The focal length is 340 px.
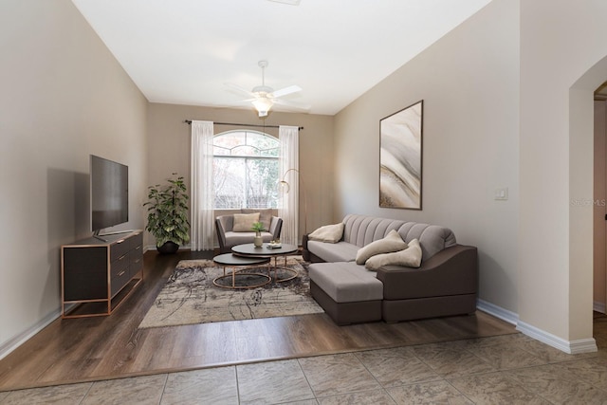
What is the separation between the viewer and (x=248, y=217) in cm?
663

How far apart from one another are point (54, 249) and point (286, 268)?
299 centimetres

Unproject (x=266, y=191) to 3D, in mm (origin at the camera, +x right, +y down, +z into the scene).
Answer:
(-813, -253, 7484)

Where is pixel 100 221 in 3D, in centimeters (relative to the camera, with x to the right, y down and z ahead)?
(-211, 20, 349)

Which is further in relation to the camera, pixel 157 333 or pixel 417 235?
pixel 417 235

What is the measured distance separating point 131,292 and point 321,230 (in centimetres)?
299

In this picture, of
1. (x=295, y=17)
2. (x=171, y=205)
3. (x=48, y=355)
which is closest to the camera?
(x=48, y=355)

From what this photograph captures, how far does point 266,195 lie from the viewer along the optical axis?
7.49m

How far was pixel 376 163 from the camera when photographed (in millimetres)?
5719

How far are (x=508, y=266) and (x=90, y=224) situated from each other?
13.6 feet

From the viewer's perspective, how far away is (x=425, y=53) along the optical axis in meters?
4.34

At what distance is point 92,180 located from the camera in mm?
3266

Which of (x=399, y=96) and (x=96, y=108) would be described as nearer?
(x=96, y=108)

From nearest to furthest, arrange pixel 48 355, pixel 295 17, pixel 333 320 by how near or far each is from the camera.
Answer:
pixel 48 355, pixel 333 320, pixel 295 17

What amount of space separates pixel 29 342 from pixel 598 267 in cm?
520

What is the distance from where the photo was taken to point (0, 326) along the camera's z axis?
7.62 feet

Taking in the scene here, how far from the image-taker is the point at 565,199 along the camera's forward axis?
2486 mm

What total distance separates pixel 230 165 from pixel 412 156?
13.4 feet

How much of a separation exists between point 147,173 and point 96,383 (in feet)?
17.9

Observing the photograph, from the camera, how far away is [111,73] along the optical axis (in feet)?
15.0

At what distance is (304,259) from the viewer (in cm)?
578

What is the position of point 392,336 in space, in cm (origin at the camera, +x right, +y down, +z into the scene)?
(73, 110, 276)

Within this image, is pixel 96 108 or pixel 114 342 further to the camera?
pixel 96 108
